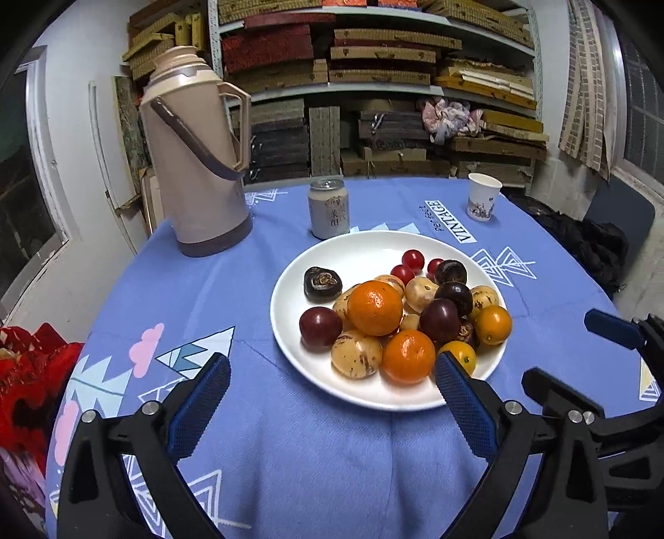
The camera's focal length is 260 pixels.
estimated depth of pixel (x=394, y=99) = 109.4 cm.
distance the paper cup located at (x=482, y=197) to the beige thermos located at (x=195, y=165) = 50.6 cm.
the paper cup located at (x=482, y=197)/the white plate located at (x=290, y=290) farther from lens = The paper cup.
pixel (x=445, y=458) / the white plate located at (x=290, y=290) distance = 23.4 cm.
true distance the drink can located at (x=328, y=209) to pixel (x=507, y=185) = 143.8 cm.
